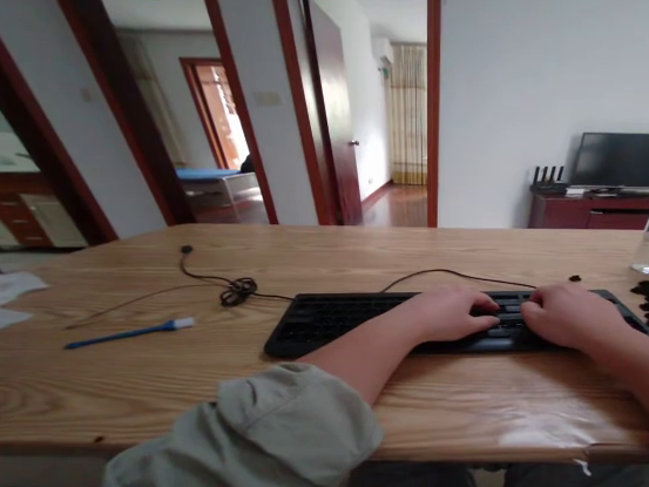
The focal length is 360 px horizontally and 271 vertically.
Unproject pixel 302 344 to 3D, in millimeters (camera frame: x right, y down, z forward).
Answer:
(-24, 140, 393)

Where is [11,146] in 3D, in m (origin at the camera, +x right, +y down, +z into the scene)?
(-1.876, -0.734, 3.281)

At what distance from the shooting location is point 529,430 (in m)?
0.219

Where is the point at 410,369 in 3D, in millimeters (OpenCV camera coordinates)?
(78, 159, 324)

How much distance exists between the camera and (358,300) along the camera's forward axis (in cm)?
46.8

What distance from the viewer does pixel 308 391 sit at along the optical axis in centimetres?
22.0

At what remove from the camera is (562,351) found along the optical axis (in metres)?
0.304

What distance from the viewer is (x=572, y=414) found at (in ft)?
0.739

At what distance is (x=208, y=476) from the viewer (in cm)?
19.2

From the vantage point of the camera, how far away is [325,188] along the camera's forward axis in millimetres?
2945

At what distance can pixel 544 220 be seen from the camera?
2.154 m

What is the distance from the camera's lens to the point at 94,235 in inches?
115.11
